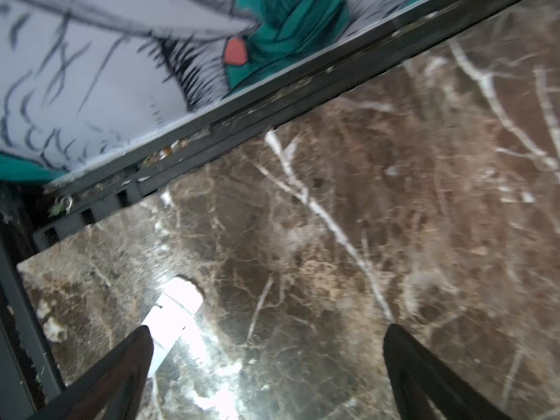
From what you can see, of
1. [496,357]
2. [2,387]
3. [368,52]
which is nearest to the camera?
[2,387]

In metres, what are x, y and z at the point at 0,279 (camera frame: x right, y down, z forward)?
(-0.186, 0.044, 0.146)

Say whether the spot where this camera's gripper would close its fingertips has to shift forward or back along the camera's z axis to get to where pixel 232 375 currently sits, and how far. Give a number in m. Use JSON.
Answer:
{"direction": "forward", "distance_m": 0.064}

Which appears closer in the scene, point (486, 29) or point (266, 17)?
point (266, 17)

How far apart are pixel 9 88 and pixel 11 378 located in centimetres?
16.6

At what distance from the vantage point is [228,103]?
21.4 cm

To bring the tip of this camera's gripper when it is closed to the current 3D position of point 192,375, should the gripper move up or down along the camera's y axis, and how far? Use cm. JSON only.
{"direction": "down", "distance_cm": 5.5}

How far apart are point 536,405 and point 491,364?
0.04 metres

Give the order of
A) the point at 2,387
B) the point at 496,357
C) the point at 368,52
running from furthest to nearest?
the point at 368,52, the point at 496,357, the point at 2,387

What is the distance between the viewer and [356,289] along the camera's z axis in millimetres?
172

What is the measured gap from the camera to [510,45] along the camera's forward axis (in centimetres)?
19.8

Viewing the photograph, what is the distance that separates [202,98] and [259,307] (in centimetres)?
16.3

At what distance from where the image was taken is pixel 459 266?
181 mm

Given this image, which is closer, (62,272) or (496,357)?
(62,272)

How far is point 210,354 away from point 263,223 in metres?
0.09

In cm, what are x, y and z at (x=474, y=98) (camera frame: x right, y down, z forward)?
(15.1, -8.1, 19.1)

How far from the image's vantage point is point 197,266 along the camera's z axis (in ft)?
0.53

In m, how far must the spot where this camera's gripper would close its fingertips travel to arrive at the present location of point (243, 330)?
0.07

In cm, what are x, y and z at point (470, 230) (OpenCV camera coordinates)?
(14.0, 1.4, 18.4)

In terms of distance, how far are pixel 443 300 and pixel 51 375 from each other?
0.886 feet

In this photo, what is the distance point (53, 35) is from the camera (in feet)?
0.31

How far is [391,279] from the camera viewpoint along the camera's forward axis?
17.5 centimetres

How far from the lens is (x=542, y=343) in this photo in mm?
184

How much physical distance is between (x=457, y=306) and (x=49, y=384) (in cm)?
28.1

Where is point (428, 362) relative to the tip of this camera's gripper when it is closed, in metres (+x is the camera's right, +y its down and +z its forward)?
(0.052, -0.005, -0.019)

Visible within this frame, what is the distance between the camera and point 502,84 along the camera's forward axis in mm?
194
